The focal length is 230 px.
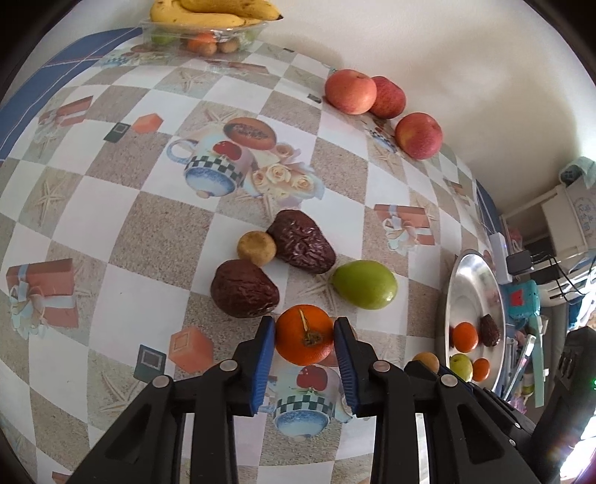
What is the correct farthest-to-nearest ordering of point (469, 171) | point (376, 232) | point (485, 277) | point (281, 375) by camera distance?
point (469, 171)
point (485, 277)
point (376, 232)
point (281, 375)

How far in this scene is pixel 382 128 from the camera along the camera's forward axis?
30.6 cm

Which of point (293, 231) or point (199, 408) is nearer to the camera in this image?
point (199, 408)

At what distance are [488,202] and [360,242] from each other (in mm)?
571

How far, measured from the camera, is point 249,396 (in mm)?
65

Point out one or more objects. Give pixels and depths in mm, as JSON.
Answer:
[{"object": "orange", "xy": [304, 334], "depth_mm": 117}, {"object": "small tan fruit", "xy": [256, 248], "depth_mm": 144}, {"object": "green fruit", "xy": [364, 284], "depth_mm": 163}]

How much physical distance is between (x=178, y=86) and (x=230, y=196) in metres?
0.165

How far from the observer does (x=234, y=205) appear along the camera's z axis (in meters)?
0.169

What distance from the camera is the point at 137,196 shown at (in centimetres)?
13.7

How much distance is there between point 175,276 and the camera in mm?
137

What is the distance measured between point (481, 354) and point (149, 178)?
0.490 meters

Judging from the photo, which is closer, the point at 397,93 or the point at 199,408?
the point at 199,408

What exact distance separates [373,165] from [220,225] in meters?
0.189

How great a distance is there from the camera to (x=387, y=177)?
0.823 ft

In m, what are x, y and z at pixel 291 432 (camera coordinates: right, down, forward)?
(-0.007, 0.127, 0.136)

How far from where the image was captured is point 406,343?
20.4cm

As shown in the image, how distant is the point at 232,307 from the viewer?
0.125 metres

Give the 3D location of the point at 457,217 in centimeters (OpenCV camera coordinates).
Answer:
(25.2, -7.2, 30.4)
